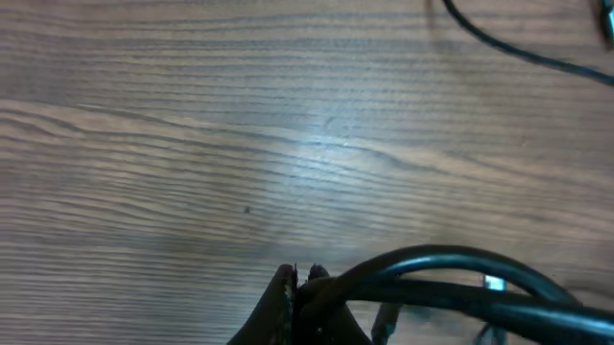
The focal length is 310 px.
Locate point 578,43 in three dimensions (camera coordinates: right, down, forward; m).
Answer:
(0.207, -0.099, 0.236)

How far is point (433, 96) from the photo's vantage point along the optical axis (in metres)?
0.216

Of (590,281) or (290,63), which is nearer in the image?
(290,63)

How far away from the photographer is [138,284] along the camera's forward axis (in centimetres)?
18.3

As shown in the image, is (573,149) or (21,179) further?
(573,149)

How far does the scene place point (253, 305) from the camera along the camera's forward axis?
193 mm

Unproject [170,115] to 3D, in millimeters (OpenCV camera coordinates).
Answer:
(-84, -35, 189)

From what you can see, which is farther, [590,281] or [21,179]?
[590,281]

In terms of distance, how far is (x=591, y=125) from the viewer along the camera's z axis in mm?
235

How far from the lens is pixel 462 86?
22.0 cm

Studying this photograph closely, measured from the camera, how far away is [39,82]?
0.179 m

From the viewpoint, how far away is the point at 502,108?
0.224 m

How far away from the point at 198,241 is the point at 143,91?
0.097 m

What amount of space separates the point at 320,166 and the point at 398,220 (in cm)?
6.4

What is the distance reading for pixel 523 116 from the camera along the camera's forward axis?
227 mm

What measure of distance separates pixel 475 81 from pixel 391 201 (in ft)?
0.350

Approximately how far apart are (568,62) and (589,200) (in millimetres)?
106
